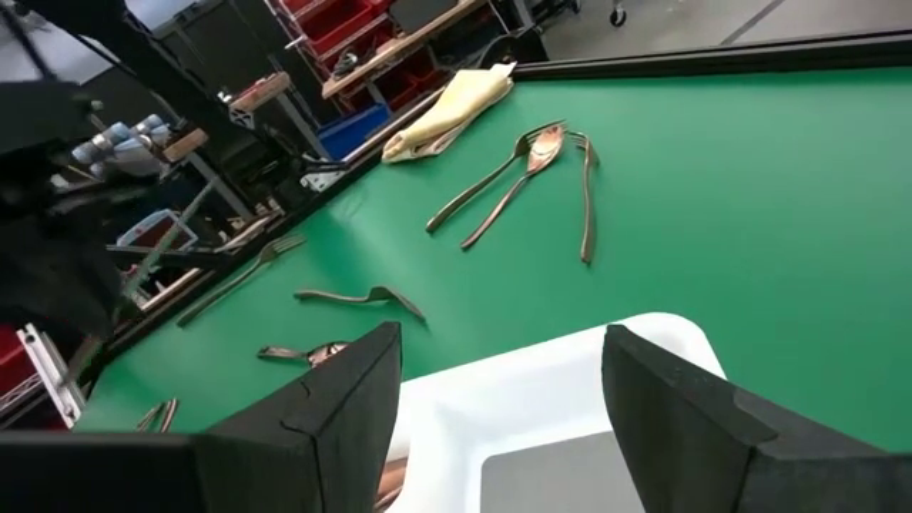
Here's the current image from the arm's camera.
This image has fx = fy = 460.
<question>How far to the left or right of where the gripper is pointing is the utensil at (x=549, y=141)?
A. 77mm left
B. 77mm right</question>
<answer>B. 77mm right</answer>
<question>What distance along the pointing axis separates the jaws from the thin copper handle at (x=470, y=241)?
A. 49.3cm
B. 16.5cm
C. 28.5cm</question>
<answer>C. 28.5cm</answer>
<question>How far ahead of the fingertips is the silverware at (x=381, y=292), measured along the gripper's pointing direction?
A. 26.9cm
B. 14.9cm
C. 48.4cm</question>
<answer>A. 26.9cm</answer>
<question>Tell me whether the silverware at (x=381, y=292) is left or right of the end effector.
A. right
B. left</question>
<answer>B. left</answer>
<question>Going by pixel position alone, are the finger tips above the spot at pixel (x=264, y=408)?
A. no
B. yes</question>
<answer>B. yes</answer>
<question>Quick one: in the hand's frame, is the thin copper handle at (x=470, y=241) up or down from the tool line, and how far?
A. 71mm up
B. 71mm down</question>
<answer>B. 71mm down</answer>
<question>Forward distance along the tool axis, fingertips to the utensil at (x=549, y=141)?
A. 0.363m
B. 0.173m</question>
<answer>A. 0.363m</answer>
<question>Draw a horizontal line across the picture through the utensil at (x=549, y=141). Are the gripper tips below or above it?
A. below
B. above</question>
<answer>A. below</answer>
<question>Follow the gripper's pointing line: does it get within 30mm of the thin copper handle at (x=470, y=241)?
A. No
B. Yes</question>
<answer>A. No</answer>
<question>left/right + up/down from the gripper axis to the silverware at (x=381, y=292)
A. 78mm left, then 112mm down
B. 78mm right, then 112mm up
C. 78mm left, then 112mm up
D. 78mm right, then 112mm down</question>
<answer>A. 78mm left, then 112mm down</answer>
